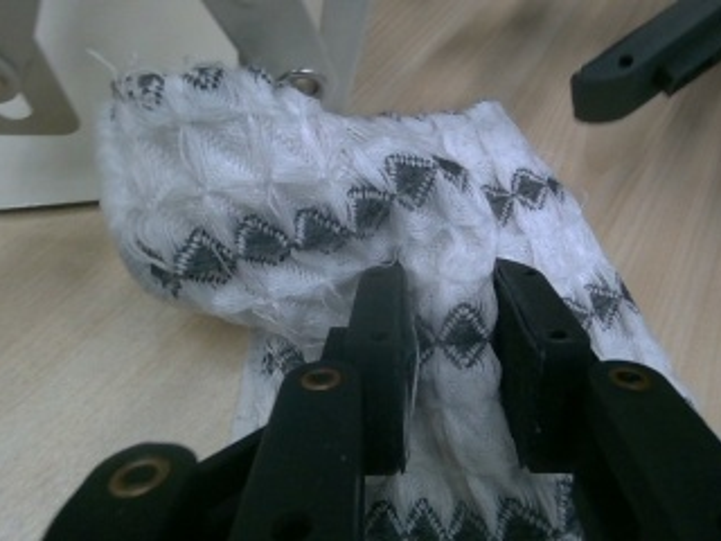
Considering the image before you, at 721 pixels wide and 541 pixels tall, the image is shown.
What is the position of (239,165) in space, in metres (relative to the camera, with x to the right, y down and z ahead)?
(-0.019, -0.016, 0.078)

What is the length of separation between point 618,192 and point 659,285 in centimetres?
3.4

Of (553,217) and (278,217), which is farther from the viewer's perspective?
(553,217)

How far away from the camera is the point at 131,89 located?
0.079 m

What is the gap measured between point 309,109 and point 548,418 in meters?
0.063

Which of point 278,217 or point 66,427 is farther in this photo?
point 66,427

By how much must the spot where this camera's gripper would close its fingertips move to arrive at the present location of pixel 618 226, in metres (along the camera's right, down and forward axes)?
(0.064, -0.022, 0.039)

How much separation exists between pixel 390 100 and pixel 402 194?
0.079m

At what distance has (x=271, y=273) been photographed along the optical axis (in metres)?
0.083

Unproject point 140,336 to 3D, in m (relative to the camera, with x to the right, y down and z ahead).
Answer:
(-0.048, 0.015, 0.111)

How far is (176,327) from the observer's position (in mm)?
114

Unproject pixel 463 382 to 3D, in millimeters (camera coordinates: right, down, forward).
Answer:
(18, 19, 84)

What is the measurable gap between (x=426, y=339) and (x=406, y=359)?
11mm

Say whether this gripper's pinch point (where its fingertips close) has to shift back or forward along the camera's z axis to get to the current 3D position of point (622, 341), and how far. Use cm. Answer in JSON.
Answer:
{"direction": "back", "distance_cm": 1.9}

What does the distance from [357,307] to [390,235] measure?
17mm

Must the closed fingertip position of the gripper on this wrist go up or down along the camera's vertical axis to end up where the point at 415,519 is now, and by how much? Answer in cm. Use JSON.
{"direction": "down", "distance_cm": 3.3}

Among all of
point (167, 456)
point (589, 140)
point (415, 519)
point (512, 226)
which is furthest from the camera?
point (589, 140)

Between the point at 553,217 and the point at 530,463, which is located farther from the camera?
the point at 553,217

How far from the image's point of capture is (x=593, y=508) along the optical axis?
0.206ft

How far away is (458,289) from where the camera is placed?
8.7 cm

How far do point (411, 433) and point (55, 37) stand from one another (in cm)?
14.0

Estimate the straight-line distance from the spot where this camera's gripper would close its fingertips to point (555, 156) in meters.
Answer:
0.080

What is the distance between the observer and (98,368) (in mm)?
107

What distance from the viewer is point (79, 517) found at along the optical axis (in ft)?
0.167

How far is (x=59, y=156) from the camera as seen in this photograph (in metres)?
0.124

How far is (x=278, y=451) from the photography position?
2.19 inches

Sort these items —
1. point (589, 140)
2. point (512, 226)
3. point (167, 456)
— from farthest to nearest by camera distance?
point (589, 140), point (512, 226), point (167, 456)
